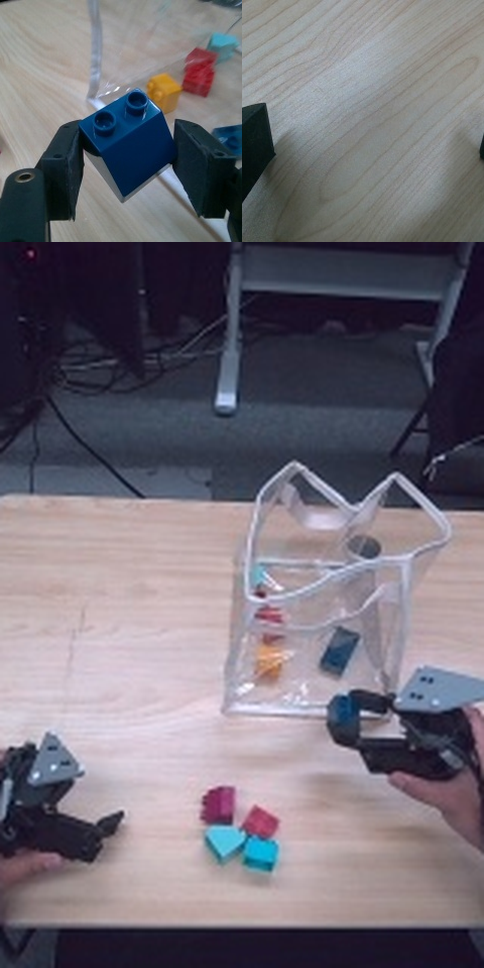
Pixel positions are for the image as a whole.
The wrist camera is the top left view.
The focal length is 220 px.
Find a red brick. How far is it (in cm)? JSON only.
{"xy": [200, 71], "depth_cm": 26.6}
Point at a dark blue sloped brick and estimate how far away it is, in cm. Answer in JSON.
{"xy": [126, 138], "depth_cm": 8.4}
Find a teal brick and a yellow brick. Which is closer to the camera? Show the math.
Teal brick: pixel (223, 44), depth: about 28.2 cm
Yellow brick: pixel (163, 91), depth: about 22.1 cm
Compare the depths: 22.1 < 28.2
Closer: yellow brick
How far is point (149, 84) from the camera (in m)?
0.23
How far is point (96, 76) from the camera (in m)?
0.23
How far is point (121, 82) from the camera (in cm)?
27.7
